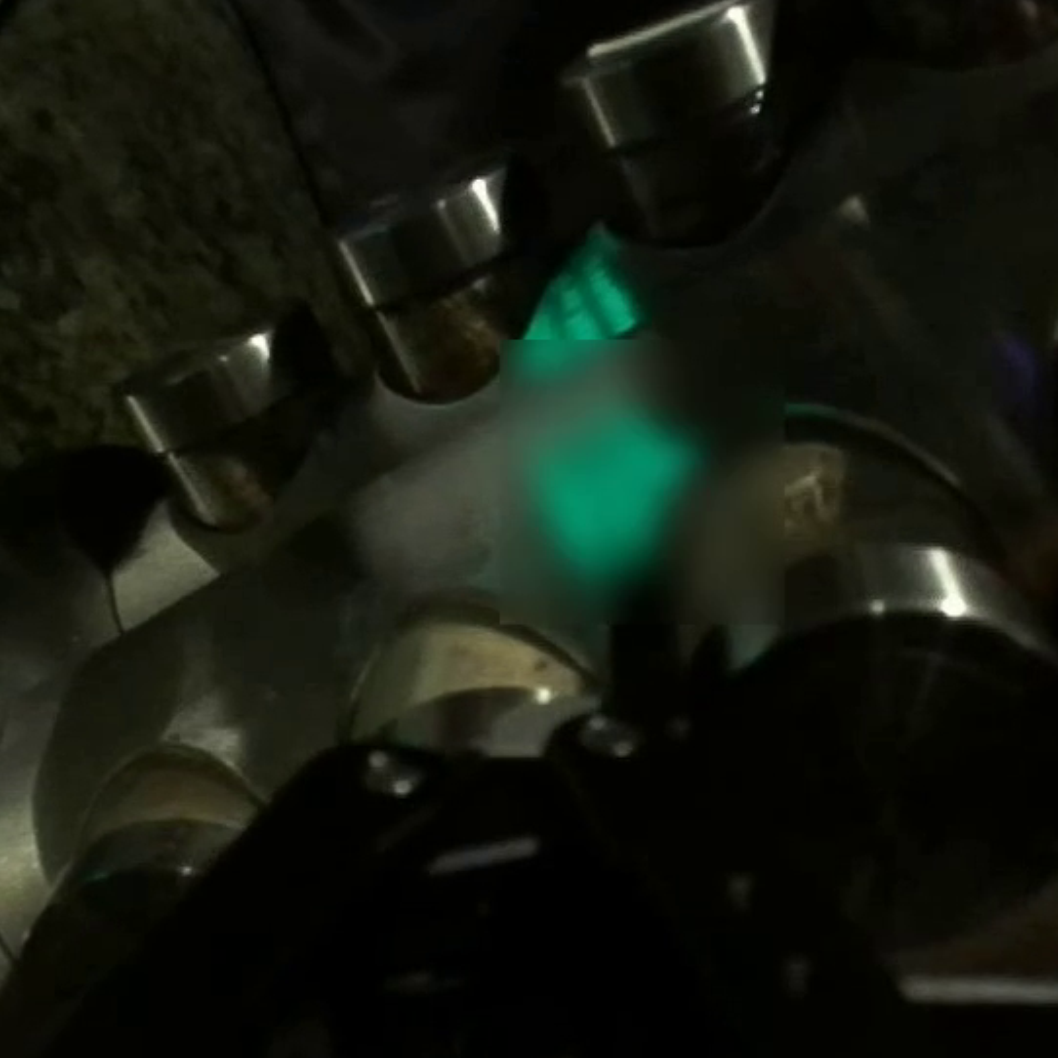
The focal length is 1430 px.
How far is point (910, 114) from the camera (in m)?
0.238
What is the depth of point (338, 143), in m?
0.560
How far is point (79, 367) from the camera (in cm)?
36.8
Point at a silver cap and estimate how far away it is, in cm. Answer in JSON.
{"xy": [651, 79], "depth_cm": 24.6}
